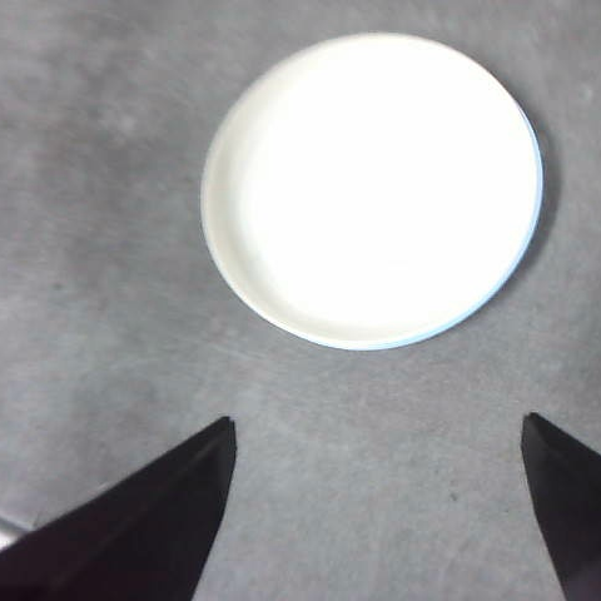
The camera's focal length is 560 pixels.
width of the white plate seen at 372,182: 8.0 inches
